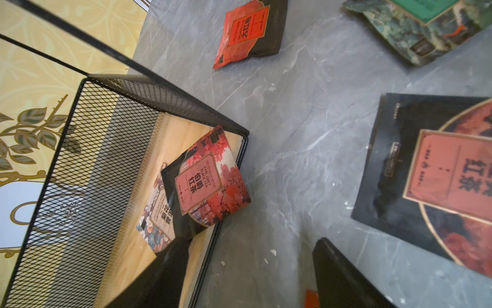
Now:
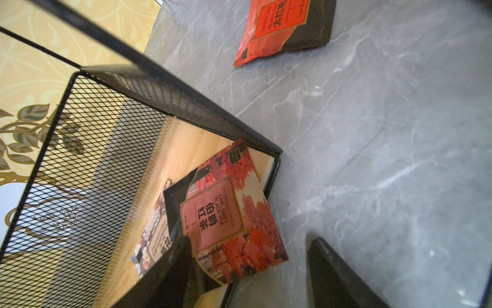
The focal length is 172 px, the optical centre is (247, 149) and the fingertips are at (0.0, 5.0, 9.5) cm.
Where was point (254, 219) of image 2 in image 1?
[228, 179]
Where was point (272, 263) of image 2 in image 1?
[240, 206]
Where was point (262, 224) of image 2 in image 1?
[234, 181]
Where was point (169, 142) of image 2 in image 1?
[163, 134]
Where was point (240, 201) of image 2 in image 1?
[219, 169]
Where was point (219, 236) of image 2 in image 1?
[205, 194]
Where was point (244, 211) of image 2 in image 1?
[222, 175]
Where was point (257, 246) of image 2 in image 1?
[230, 196]
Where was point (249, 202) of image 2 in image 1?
[225, 169]
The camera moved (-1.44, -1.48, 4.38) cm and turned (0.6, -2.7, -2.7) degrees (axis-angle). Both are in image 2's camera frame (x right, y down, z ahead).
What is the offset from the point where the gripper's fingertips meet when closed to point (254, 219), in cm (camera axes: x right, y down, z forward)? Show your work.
In image 1: (228, 179)
Lens distortion: small
Corrected for the turn = (228, 179) rotated by (-0.6, 2.7, 2.7) degrees = (235, 180)
Disparity in y = 180 - 219 = -39 px
Pixels from centre = 180 - 149 = 31 px
Depth = (focal length · move down - pixels from centre · move ahead) / disparity = (172 · (-1.48) - 31 · 4.38) / (-39) = (-254.56 - 135.78) / (-39) = -390.34 / (-39) = 10.0 cm
Right of the camera ≈ 0.4 cm
Down from the camera ≈ 3.8 cm
From the fingertips = (right, down, depth) - fingertips = (0.4, 3.8, 10.0) - (0.0, 5.0, 9.5) = (0.4, -1.2, 0.5) cm
If I closed now, would that point be between the fingertips? maybe
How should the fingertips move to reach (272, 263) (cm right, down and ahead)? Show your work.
In image 1: (240, 206)
Lens distortion: small
Corrected for the turn = (240, 206) rotated by (-0.6, 2.7, 2.7) degrees = (245, 208)
Disparity in y = 208 - 263 = -55 px
Pixels from centre = 208 - 149 = 59 px
Depth = (focal length · move down - pixels from centre · move ahead) / disparity = (172 · (-1.48) - 59 · 4.38) / (-55) = (-254.56 - 258.42) / (-55) = -512.98 / (-55) = 9.3 cm
Right of the camera ≈ 1.3 cm
Down from the camera ≈ 5.8 cm
From the fingertips = (right, down, depth) - fingertips = (1.3, 5.8, 9.3) - (0.0, 5.0, 9.5) = (1.3, 0.8, -0.2) cm
If I closed now, would that point be between the fingertips? yes
